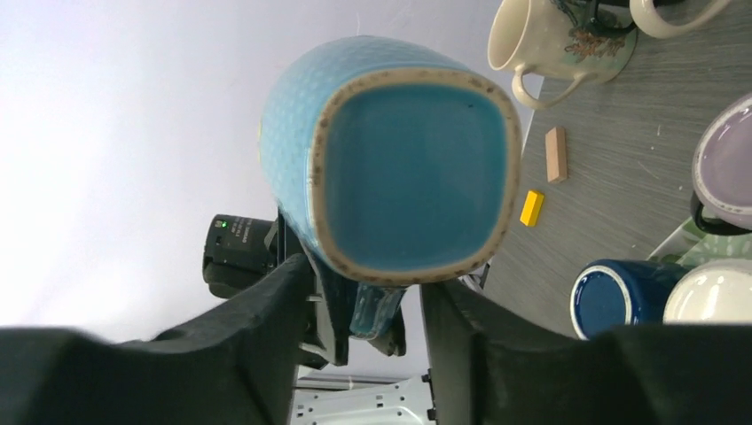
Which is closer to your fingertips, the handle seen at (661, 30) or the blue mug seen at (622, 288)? the blue mug
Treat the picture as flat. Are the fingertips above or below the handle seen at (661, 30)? below
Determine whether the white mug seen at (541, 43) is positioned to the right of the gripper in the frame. yes
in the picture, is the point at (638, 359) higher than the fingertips no
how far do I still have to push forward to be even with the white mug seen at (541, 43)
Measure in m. 0.32m
